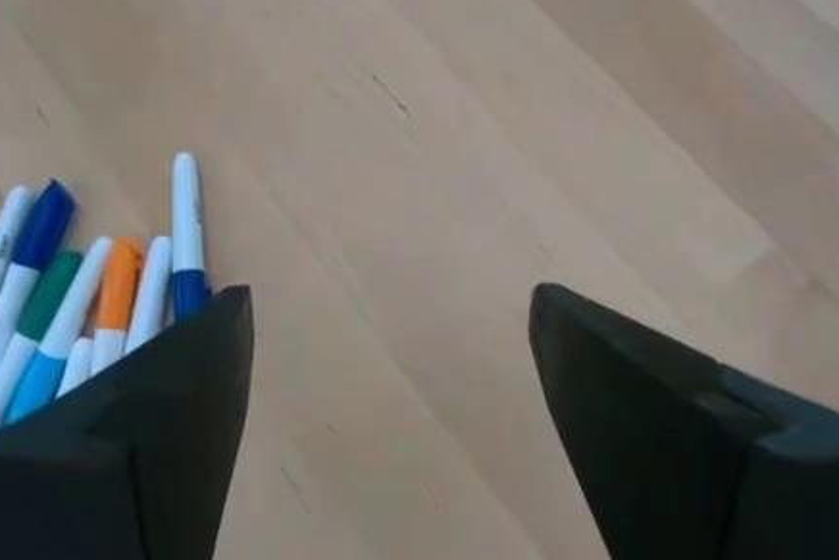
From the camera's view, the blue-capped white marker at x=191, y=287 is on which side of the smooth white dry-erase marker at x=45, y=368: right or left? right
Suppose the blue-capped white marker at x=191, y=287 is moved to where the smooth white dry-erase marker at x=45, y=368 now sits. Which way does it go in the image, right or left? left
